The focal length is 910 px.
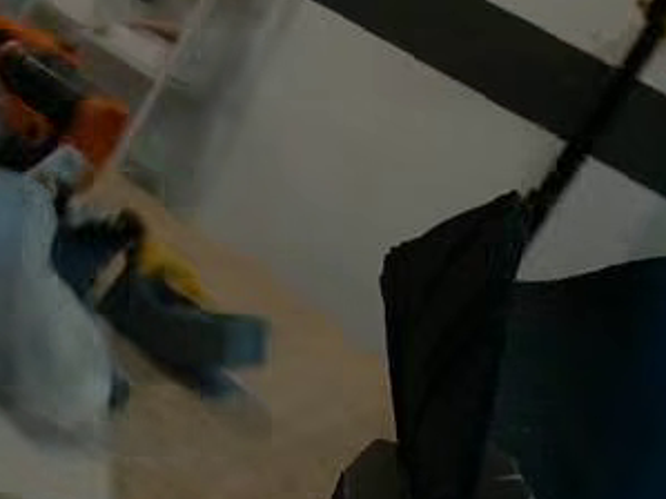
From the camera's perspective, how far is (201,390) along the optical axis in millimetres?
587

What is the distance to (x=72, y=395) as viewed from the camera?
1.470ft

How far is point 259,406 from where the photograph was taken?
2.025 ft

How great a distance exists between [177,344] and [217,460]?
0.330ft

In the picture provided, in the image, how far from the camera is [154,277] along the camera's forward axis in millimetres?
613

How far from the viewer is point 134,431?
0.49 meters

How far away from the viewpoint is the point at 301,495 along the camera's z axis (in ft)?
1.76

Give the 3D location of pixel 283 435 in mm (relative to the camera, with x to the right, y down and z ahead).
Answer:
(-32, 123, 598)

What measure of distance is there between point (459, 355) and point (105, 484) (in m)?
0.37

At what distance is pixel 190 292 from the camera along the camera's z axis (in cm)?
62.1

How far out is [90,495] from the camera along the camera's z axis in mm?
410

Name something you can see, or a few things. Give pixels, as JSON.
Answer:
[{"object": "bag", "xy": [633, 462]}]

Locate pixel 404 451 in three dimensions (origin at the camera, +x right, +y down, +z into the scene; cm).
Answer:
(0.7, 2.0, 9.0)
